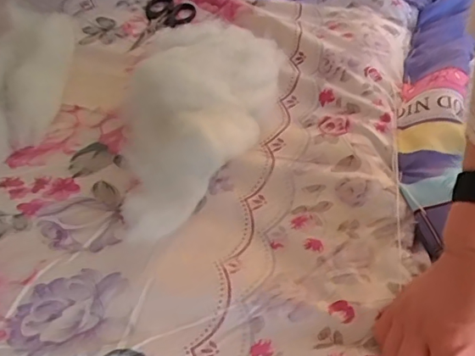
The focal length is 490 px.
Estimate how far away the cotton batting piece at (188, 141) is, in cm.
49.2
